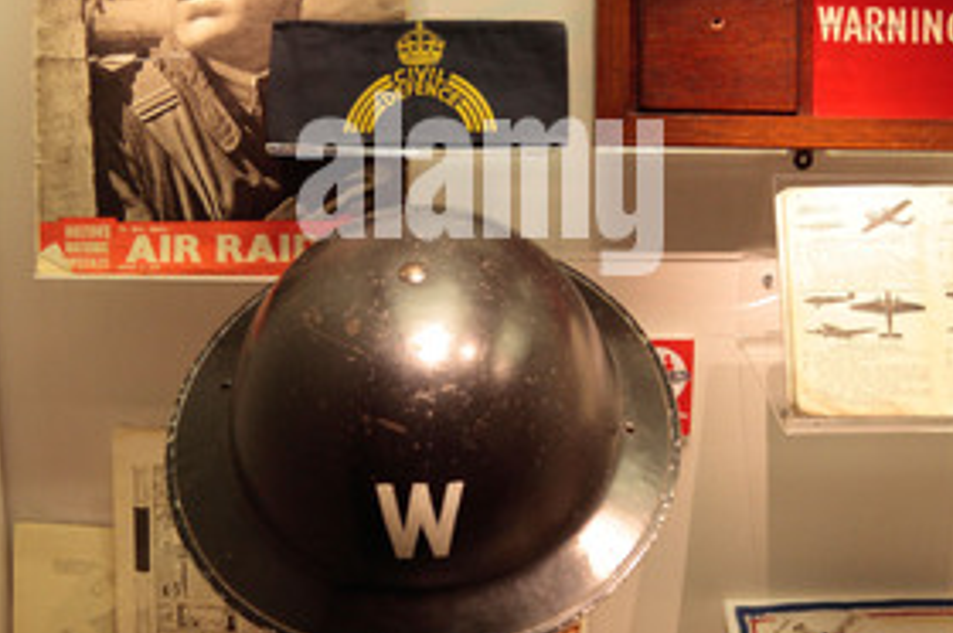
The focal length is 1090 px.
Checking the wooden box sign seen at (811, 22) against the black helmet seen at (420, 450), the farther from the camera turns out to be the wooden box sign.
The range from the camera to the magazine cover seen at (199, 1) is 760 mm.
